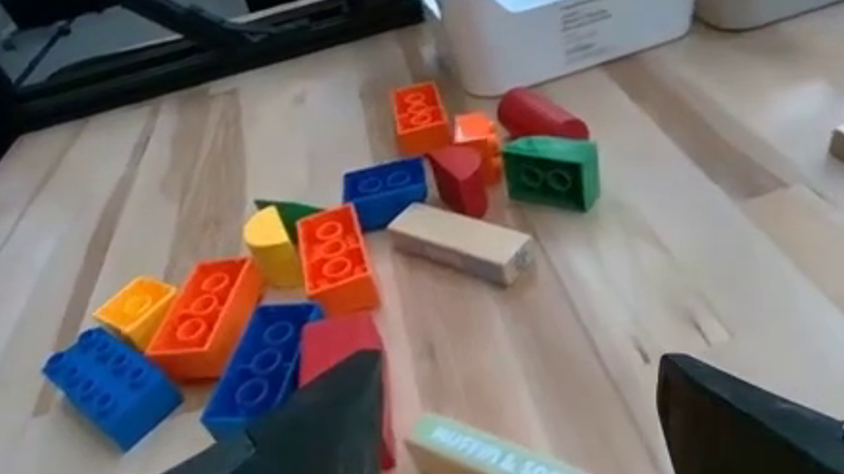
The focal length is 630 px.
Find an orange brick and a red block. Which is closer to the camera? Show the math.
Orange brick: at (192, 346), depth ≈ 28.2 cm
Red block: at (340, 334), depth ≈ 25.5 cm
Compare the depths: 25.5 < 28.2
Closer: red block
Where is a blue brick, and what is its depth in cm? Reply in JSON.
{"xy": [119, 390], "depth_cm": 27.0}
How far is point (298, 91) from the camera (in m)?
0.529
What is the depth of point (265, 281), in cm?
33.1
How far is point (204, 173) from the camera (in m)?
0.450
